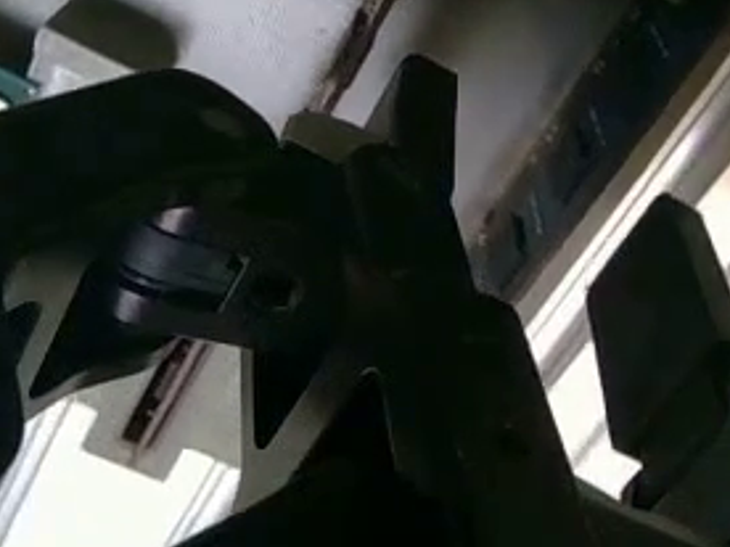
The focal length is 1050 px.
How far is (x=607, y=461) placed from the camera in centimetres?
20.6

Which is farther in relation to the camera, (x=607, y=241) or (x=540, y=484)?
(x=607, y=241)

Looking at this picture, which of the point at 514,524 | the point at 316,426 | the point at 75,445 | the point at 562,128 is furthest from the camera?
the point at 75,445

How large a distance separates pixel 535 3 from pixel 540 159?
2.4 centimetres

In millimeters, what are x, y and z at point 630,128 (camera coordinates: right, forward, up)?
(36, 138, 20)

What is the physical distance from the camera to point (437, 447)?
3.13 inches

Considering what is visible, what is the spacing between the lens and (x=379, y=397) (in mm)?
89

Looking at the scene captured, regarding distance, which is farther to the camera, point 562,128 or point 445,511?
point 562,128

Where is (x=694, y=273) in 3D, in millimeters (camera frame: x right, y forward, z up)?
(41, 127, 0)

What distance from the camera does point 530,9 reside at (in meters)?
0.149

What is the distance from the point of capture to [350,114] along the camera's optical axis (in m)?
0.162

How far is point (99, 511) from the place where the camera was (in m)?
0.225

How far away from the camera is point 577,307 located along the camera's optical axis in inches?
7.39

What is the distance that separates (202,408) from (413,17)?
7.6cm

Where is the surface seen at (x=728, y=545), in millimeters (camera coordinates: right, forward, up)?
(34, 95, -25)

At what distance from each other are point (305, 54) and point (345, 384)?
7.4 cm

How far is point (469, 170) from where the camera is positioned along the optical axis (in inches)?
6.46

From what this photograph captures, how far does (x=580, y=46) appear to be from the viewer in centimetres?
15.2

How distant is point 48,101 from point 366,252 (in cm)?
3.3

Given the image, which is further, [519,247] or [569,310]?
[569,310]

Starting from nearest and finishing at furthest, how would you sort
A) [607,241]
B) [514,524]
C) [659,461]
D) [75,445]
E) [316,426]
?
[514,524] < [316,426] < [659,461] < [607,241] < [75,445]

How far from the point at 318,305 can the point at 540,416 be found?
3.1 centimetres

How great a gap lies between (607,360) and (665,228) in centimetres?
2.0
